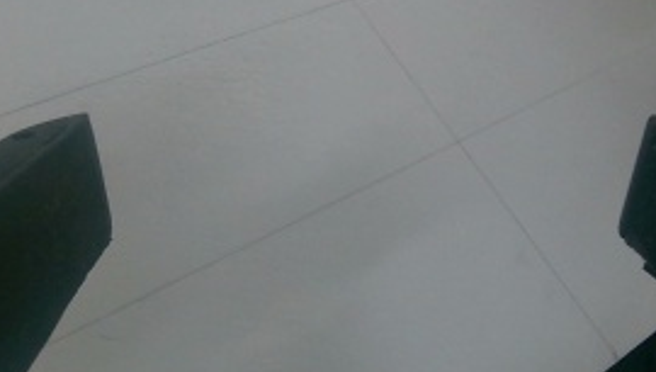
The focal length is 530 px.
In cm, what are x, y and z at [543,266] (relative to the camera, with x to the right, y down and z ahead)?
(8.8, 3.3, 21.5)

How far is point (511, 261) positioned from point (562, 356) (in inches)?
1.57

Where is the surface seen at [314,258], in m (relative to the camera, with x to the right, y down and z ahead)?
(-0.005, 0.028, 0.201)

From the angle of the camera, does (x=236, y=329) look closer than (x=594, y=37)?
Yes

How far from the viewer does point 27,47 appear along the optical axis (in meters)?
0.223

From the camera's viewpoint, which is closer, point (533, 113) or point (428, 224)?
point (428, 224)

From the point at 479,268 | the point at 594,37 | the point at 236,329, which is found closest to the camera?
the point at 236,329

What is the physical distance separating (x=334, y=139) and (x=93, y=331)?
0.117 m

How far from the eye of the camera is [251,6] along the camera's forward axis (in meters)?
0.252

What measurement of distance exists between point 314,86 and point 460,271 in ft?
0.334

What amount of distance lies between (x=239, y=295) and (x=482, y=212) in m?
0.105

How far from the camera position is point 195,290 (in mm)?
189

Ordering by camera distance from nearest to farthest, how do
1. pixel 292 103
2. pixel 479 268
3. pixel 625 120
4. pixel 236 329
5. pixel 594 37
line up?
pixel 236 329 → pixel 479 268 → pixel 292 103 → pixel 625 120 → pixel 594 37

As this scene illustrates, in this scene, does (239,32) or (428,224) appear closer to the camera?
(428,224)

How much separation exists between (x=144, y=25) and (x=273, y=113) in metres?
0.073

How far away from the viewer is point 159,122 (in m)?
0.217

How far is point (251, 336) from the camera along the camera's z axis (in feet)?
0.608

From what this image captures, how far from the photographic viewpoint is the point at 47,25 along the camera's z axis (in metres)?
0.229

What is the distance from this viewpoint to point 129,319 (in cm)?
18.1

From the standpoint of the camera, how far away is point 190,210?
20.3 centimetres

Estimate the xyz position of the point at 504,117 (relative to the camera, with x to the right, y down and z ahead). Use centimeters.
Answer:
(8.2, -3.2, 24.6)

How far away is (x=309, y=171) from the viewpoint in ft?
0.715
